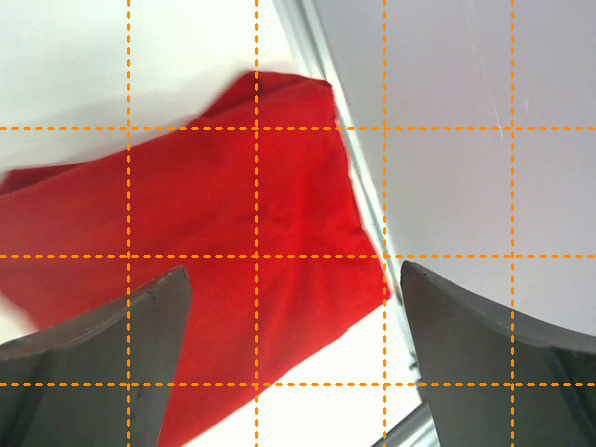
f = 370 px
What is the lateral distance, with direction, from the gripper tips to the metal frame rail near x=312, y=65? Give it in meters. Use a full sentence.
The TCP must translate sideways to align with the metal frame rail near x=312, y=65, by 0.012 m to the right.
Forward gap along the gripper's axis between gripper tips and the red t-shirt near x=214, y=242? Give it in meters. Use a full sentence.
In the gripper's forward direction, the gap from the tips to the red t-shirt near x=214, y=242 measures 0.093 m.
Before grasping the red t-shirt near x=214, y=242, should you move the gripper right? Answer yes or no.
No.
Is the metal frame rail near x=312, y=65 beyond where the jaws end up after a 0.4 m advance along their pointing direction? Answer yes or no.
No.
